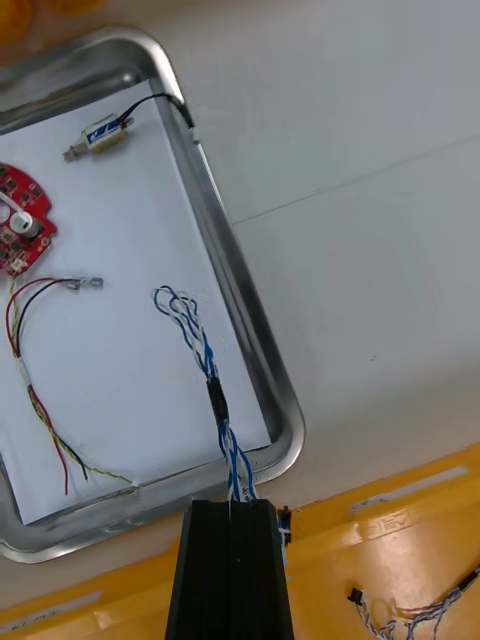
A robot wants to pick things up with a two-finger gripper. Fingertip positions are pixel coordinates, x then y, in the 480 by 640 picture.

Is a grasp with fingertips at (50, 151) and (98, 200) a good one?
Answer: No

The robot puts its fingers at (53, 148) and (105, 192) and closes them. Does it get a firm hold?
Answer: No

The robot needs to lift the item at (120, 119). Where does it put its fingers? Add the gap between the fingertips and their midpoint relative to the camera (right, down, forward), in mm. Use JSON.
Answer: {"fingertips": [[102, 115], [122, 157]], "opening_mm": 35, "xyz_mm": [-91, -140, 300]}

